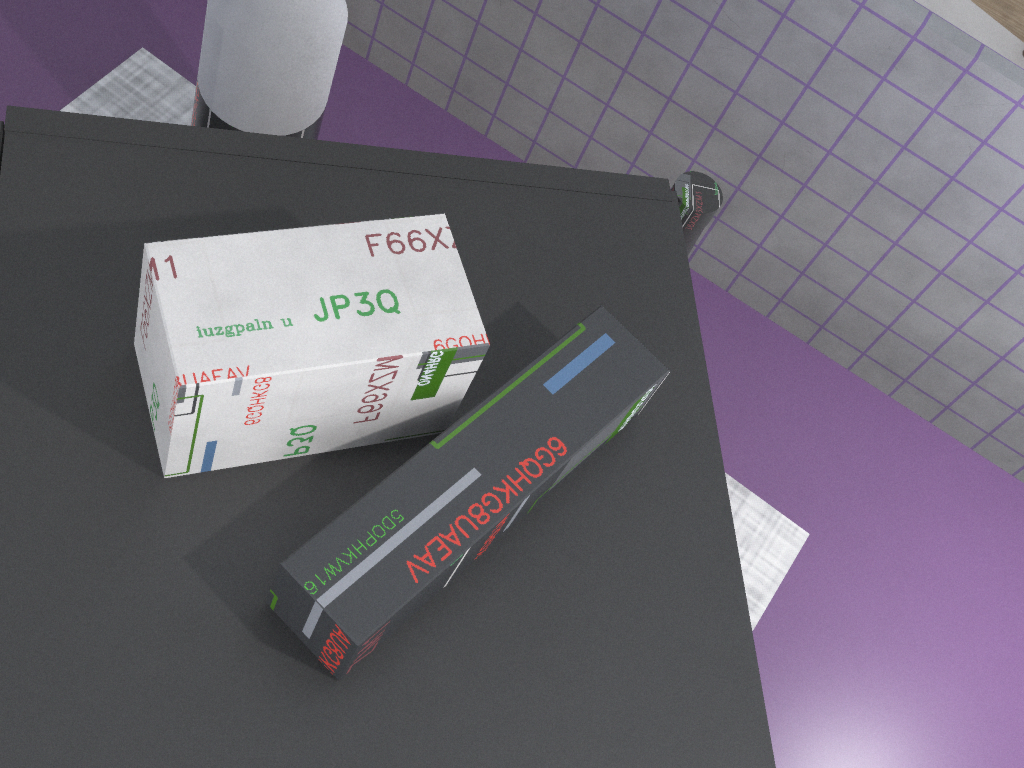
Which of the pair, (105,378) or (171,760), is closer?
(171,760)

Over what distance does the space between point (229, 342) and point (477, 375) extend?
145 mm

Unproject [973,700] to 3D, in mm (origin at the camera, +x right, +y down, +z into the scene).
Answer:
(346, 238, 1062)

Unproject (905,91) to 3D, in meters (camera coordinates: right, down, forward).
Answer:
(0.317, -0.236, 1.141)

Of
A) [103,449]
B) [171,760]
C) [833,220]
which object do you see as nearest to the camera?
[171,760]

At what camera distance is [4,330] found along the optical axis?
22.87 inches

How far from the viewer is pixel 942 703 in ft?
3.46

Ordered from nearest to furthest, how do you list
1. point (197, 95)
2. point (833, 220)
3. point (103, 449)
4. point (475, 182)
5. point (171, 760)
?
point (171, 760), point (103, 449), point (475, 182), point (197, 95), point (833, 220)

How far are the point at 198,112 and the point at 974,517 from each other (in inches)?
26.86

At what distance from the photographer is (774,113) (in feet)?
4.01

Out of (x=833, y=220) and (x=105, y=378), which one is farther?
(x=833, y=220)

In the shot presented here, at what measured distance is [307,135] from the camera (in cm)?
96.4

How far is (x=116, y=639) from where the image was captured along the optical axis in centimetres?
53.2

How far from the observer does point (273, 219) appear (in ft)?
2.12

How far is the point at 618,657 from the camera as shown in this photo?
0.58 m

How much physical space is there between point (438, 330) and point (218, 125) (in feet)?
1.50

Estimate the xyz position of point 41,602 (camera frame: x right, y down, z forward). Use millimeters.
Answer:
(-176, 82, 531)

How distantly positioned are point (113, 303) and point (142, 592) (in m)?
0.13

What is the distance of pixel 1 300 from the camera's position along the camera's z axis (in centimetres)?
58.7

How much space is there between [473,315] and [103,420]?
6.18 inches

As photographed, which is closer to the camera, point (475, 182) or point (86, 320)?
point (86, 320)

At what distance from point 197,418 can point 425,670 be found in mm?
134

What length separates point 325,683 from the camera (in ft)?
1.79
